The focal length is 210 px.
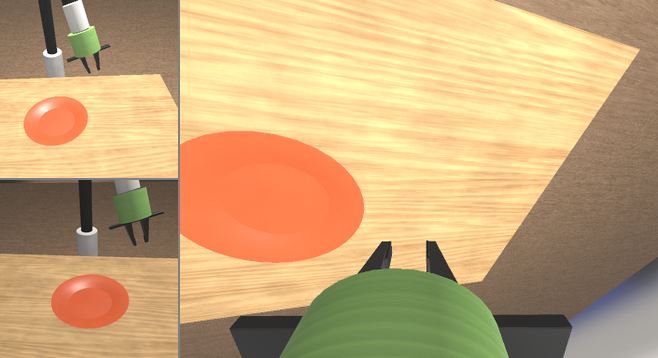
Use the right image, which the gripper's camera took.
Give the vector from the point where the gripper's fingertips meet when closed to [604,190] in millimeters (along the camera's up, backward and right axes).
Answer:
(-49, -1560, 1537)

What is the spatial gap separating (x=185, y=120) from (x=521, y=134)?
359mm

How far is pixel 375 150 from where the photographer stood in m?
0.244

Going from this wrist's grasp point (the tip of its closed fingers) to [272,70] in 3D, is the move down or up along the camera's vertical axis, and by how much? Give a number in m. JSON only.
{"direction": "up", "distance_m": 0.140}

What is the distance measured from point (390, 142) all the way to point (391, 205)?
0.330ft

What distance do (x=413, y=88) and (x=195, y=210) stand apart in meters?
0.269

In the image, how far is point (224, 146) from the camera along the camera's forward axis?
7.52 inches

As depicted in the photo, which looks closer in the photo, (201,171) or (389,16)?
(389,16)

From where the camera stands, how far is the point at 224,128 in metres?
0.195

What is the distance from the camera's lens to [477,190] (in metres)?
0.325

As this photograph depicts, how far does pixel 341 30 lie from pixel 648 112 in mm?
1884

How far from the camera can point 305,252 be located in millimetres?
297

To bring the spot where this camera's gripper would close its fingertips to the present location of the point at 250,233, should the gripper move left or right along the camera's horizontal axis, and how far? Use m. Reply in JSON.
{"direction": "left", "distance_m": 0.209}

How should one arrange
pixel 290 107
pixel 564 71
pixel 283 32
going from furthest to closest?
pixel 564 71 → pixel 290 107 → pixel 283 32

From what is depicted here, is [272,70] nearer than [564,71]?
Yes

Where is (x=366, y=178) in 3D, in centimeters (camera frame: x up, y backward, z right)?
(0.1, -26.5, -6.6)

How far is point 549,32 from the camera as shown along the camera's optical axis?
210 mm

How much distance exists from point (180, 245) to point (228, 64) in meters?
0.246

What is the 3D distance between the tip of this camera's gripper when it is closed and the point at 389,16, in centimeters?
18.7

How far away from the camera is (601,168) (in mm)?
1512

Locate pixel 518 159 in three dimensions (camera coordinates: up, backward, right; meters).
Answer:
(0.028, -0.306, 0.147)

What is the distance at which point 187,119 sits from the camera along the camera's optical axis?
0.184 metres

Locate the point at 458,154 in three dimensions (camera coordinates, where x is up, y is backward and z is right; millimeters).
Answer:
(33, -275, 53)

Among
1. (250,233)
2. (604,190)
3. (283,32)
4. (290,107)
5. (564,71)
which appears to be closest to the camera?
(283,32)

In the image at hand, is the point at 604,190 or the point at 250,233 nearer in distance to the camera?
the point at 250,233

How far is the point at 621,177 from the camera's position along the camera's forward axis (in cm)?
164.2

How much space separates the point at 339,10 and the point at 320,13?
15mm
